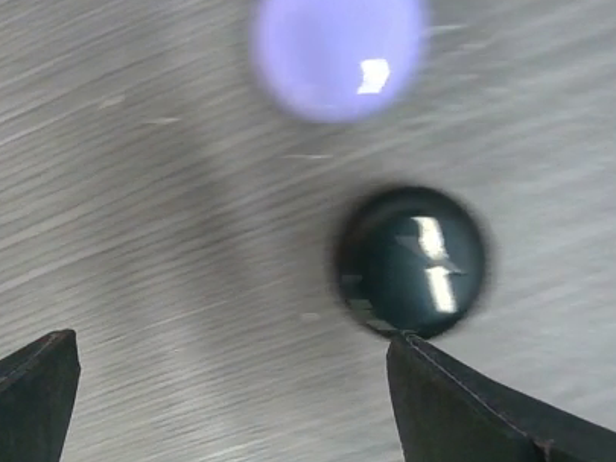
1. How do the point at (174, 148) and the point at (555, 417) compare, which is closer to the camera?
The point at (555, 417)
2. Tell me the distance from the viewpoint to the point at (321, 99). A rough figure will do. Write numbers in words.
Eighteen centimetres
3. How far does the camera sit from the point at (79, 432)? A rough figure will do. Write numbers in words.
Twenty-one centimetres
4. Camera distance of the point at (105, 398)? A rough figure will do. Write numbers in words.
Twenty-one centimetres
